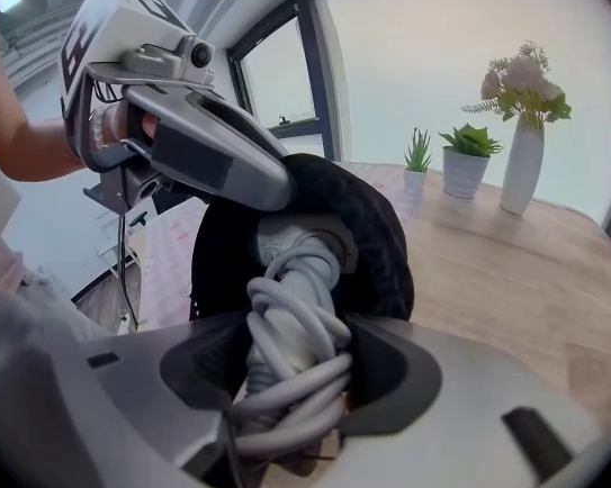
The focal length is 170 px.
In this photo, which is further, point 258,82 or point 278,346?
point 258,82

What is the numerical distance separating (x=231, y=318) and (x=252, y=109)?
180.8 cm

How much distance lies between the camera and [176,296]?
225mm

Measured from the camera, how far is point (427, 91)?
0.519m

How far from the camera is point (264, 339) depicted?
0.072 m

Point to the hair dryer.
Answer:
(302,261)

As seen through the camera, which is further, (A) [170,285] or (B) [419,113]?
(B) [419,113]

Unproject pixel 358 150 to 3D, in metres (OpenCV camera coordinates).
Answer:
(0.343, -0.593, 0.966)

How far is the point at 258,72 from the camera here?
97.4 cm

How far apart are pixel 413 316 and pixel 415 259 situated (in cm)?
8.4

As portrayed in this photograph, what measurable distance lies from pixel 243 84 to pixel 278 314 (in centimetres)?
187.3

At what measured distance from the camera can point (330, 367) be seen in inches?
2.70

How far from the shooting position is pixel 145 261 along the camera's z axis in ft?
1.028

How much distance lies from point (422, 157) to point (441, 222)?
159 millimetres

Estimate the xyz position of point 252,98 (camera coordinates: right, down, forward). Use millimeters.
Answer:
(-481, -1328, 1197)

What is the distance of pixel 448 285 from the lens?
166 mm

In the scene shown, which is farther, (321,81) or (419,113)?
(321,81)

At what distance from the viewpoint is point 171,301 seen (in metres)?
0.217
